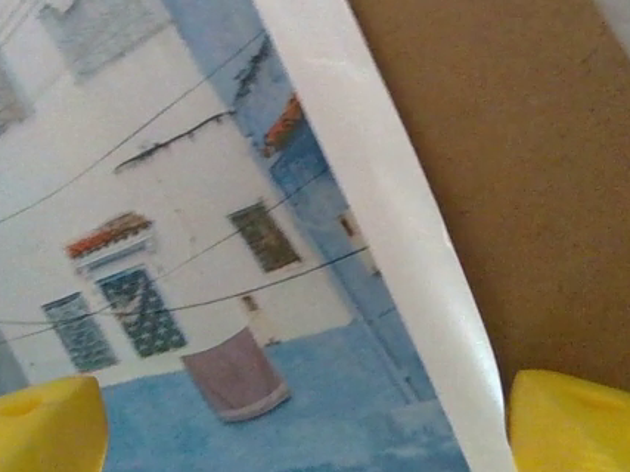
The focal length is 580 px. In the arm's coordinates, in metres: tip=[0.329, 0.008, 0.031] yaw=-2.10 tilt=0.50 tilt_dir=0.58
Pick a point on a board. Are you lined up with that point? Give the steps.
Board: pixel (521, 127)
Where the gripper would land: (345, 350)
Error right in the image: about 0.028 m
Error up in the image: about 0.044 m
Image right, in the arm's axes = (cos(yaw), sin(yaw)) = (cos(-2.10), sin(-2.10)) = (-0.505, -0.863)
Image up, in the arm's axes = (-sin(yaw), cos(yaw)) = (0.863, -0.505)
Move = error right * image right + error up * image up = 0.028 * (-0.505, -0.863) + 0.044 * (0.863, -0.505) = (0.024, -0.046) m
New position = tip + move = (0.329, 0.008) + (0.024, -0.046) = (0.353, -0.038) m
Length of the move = sqrt(0.024^2 + (-0.046)^2) = 0.052 m
Lined up (within 0.02 m)? 0.052 >= 0.02, so no
